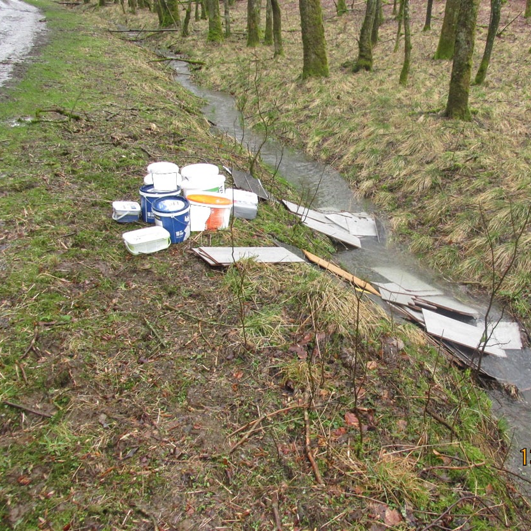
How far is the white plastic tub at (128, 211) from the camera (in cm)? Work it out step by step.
Edges: (112, 211), (141, 211)
Physical size ≈ 28.8 cm
Size in the image = 141 − 112 = 29 px
Focal length ≈ 440 px
Depth = focal length × physical size ÷ size in the image = 440 × 28.8 ÷ 29 = 437.0 cm
